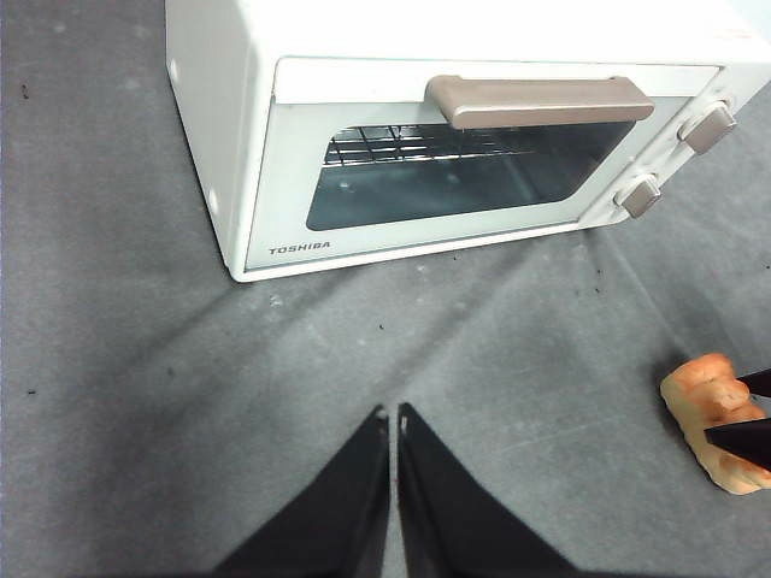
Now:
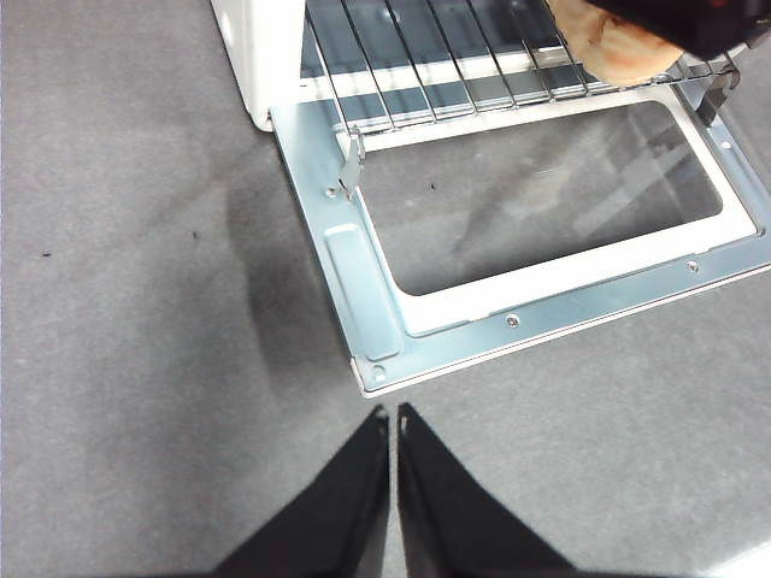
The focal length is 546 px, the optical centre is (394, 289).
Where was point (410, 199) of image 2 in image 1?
[361, 338]
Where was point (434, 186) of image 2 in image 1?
[382, 326]
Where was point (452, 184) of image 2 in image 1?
[397, 325]
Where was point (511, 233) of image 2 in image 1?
[448, 367]
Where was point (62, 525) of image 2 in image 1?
out of view
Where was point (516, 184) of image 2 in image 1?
[451, 325]
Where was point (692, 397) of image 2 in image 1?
[605, 516]
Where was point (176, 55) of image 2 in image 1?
[161, 213]
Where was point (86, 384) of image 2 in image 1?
[61, 516]
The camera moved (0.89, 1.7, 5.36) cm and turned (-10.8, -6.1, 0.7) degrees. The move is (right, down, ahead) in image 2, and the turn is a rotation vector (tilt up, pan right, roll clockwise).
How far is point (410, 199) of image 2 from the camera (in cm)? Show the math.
Same point in image 1: (361, 338)
Lens distortion: small
Without the rotation = (361, 338) rotated by (10.8, 6.1, -0.7) degrees = (419, 235)
Shift in y = 235 - 199 = 36 px
Pixels from centre = 235 - 289 = -54 px
Depth = (focal length * move down - pixels from centre * move ahead) / shift = (546 * 1.7 - (-54) * 5.36) / 36 = (928.2 - (-289.44)) / 36 = 1217.64 / 36 = 33.8 cm
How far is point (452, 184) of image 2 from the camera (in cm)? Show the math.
Same point in image 1: (397, 325)
Lens distortion: small
Without the rotation = (397, 325) rotated by (10.8, 6.1, -0.7) degrees = (456, 221)
Shift in y = 221 - 184 = 37 px
Pixels from centre = 221 - 289 = -68 px
Depth = (focal length * move down - pixels from centre * move ahead) / shift = (546 * 1.7 - (-68) * 5.36) / 37 = (928.2 - (-364.48)) / 37 = 1292.68 / 37 = 34.9 cm
